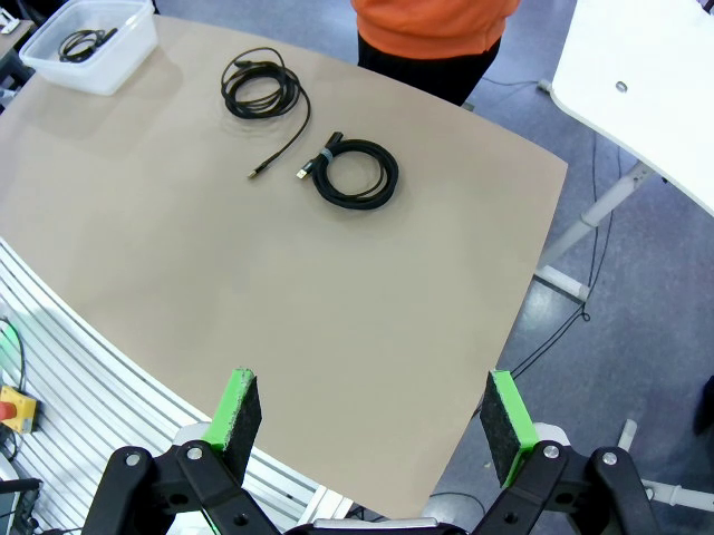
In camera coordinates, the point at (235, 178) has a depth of 58.2 cm.
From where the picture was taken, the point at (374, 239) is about 55.2 cm away.
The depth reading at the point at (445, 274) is 53.7 cm.
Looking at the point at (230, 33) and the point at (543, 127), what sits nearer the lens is the point at (230, 33).
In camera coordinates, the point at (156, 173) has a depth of 58.9 cm.
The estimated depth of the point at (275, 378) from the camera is 49.7 cm.
